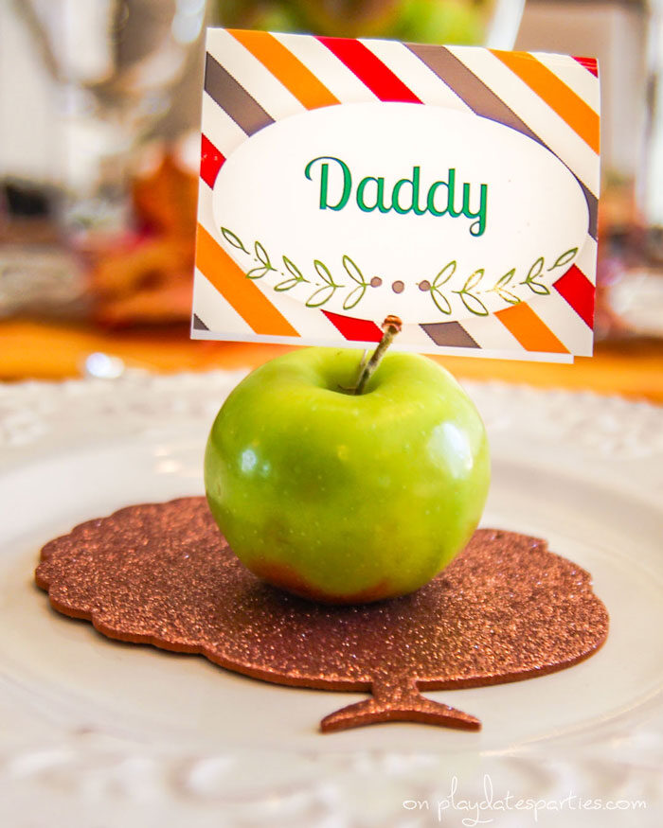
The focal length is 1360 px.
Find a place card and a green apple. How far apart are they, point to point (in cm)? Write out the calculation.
Place card: pixel (396, 196), depth ≈ 32.8 cm
Green apple: pixel (347, 473), depth ≈ 31.0 cm
Gap across the image ≈ 6.7 cm
Depth gap = 32.8 - 31.0 = 1.8 cm
Distance = sqrt(gap across the image^2 + depth gap^2) = sqrt(6.7^2 + 1.8^2) = 6.9 cm
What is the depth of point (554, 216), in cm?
33.1
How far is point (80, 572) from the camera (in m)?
0.343
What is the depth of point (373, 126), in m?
0.328
